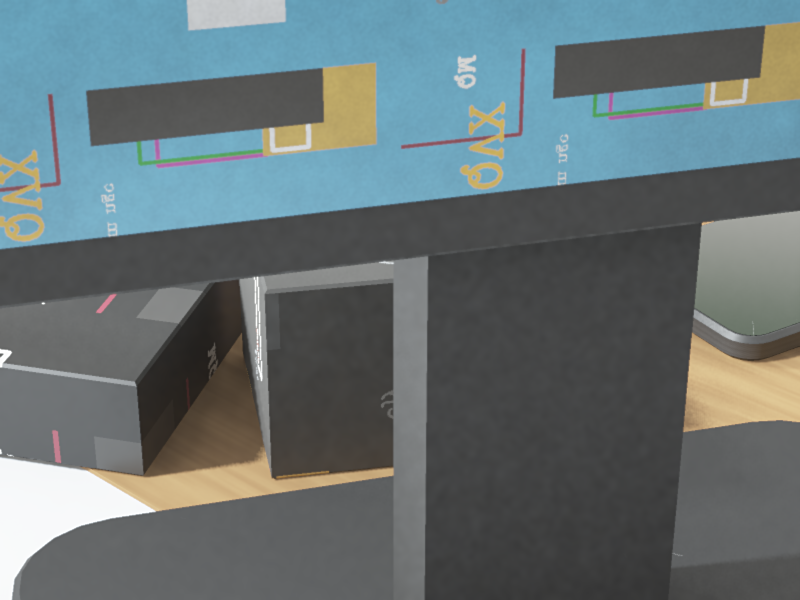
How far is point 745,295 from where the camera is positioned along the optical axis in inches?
21.36

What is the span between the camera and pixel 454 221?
32.4cm

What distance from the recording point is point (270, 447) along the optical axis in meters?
0.47

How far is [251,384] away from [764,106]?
215 millimetres

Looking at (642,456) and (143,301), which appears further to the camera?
(143,301)

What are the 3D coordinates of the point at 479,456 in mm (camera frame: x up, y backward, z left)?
(-31, -362, -16)

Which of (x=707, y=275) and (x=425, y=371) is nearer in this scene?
(x=425, y=371)

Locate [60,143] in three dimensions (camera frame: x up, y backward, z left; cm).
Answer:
(2.6, -29.7, 5.6)

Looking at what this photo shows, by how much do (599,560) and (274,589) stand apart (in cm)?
7.8

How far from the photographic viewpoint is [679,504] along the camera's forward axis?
0.44m

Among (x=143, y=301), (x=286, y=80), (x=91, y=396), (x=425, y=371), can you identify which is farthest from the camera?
(x=143, y=301)

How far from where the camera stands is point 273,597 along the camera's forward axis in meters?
0.41

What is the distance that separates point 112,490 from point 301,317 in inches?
2.76

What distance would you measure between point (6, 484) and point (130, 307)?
0.06m

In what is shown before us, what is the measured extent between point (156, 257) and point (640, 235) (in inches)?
3.74

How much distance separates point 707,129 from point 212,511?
0.17 meters

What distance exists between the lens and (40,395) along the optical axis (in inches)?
18.39

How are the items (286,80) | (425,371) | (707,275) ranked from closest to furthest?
(286,80) < (425,371) < (707,275)

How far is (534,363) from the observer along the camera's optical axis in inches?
13.97

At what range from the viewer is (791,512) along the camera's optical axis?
1.446 feet

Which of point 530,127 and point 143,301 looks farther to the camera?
point 143,301

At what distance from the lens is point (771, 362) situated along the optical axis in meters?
0.52

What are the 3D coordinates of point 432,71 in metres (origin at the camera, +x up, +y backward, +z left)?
(0.039, -0.309, -0.006)
